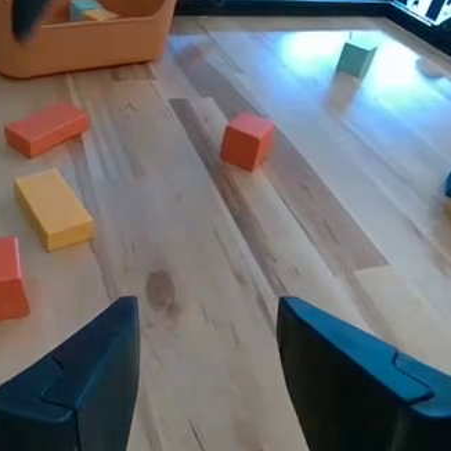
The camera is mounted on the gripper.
The true length of the red-orange block, not its pixel size, is 66 mm.
Seen from the camera, the red-orange block lies at a depth of 339 mm.
